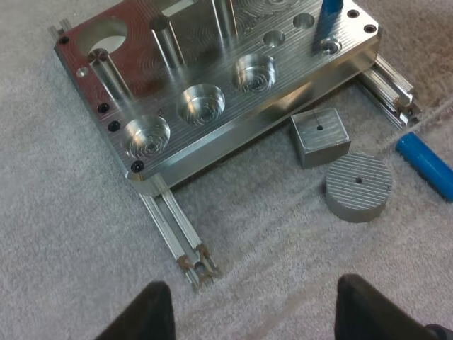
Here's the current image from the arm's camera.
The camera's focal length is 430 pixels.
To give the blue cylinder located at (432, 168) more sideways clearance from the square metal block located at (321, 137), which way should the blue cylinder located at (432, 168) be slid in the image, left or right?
right
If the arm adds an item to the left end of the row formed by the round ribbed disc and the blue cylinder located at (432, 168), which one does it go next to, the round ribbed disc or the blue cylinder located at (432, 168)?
the round ribbed disc
